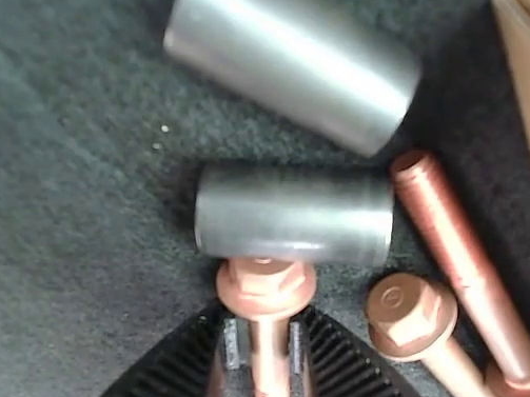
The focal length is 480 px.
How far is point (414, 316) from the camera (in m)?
0.114
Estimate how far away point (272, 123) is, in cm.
9.2
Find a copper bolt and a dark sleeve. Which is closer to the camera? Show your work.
Copper bolt: at (270, 384), depth ≈ 12.8 cm
Dark sleeve: at (295, 218), depth ≈ 9.4 cm
Depths: 9.4 < 12.8
Answer: dark sleeve
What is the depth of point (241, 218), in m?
0.094
